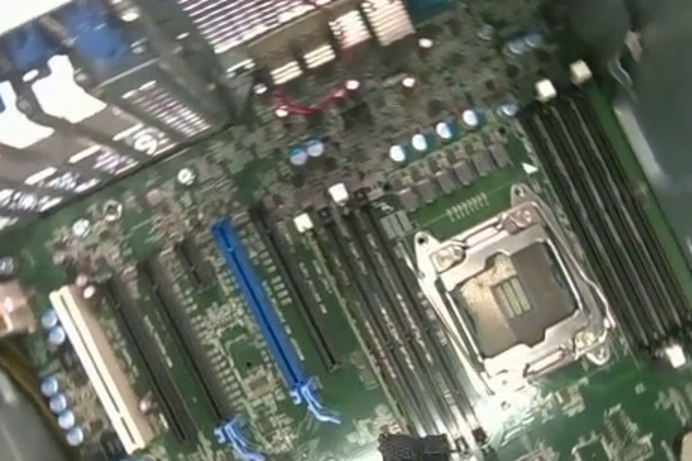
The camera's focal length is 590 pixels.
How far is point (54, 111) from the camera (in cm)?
19.6
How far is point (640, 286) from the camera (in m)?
0.31
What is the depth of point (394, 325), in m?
0.30
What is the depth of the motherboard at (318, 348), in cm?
30.1
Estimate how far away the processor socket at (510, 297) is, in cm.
29.9
